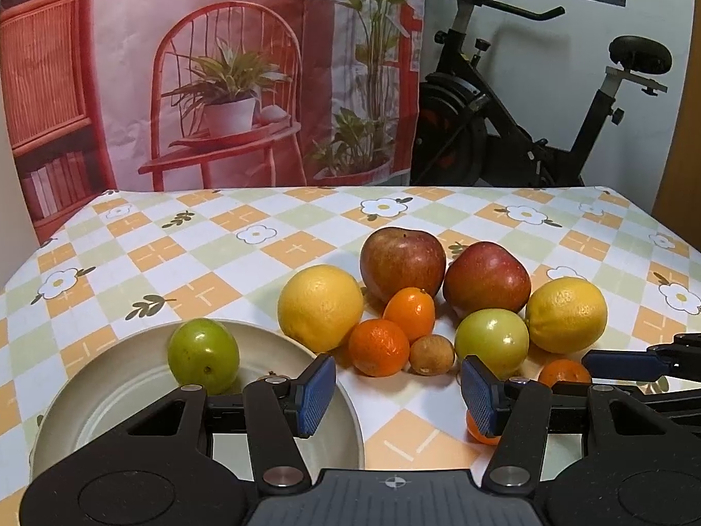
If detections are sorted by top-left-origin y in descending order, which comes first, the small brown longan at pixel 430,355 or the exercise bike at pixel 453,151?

the small brown longan

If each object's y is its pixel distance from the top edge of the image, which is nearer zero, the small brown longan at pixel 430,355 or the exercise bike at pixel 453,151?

the exercise bike

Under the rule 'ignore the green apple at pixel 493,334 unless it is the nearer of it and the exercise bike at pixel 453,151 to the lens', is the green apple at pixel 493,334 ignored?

no

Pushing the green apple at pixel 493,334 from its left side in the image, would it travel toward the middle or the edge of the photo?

the edge

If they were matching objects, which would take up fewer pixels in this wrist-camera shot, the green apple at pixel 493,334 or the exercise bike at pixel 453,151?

the exercise bike

